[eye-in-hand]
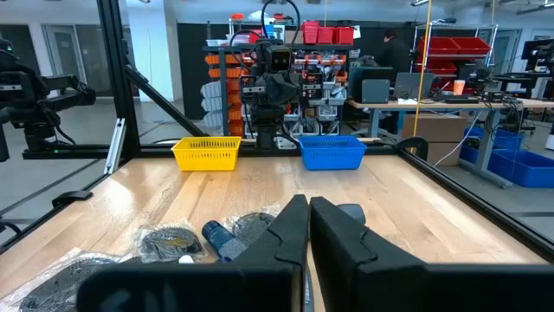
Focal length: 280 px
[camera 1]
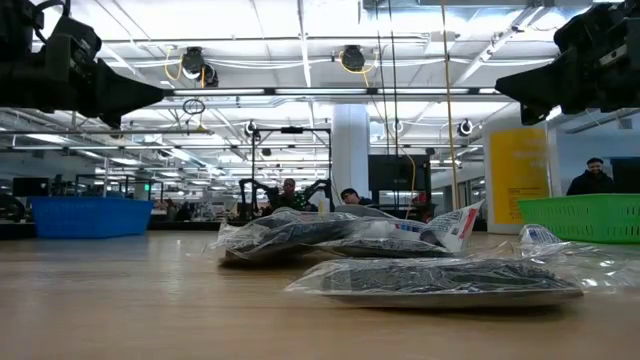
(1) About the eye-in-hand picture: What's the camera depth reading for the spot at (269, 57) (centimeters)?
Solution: 58
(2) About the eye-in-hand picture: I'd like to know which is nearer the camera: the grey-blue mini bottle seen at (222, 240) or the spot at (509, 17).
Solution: grey-blue mini bottle seen at (222, 240)
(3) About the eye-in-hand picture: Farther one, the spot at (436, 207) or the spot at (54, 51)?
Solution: spot at (54, 51)
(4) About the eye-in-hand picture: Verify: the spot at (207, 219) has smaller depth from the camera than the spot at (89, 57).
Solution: yes
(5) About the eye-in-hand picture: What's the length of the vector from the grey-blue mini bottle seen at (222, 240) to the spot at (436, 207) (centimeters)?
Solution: 39
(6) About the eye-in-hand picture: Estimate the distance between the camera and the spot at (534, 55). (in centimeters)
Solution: 337
